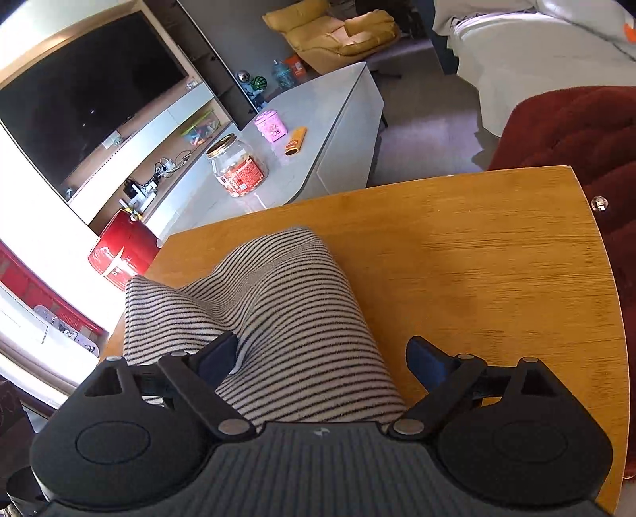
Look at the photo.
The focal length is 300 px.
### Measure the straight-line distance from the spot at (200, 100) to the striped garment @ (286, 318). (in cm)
292.7 cm

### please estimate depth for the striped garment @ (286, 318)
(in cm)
12.5 cm

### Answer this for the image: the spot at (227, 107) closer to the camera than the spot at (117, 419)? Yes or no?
No

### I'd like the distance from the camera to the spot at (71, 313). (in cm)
150.8 cm

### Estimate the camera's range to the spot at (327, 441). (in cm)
5.1 cm

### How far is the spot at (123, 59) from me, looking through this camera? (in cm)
156.8 cm

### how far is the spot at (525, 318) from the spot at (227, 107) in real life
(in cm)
320.9 cm

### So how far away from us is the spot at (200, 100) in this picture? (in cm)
228.7 cm

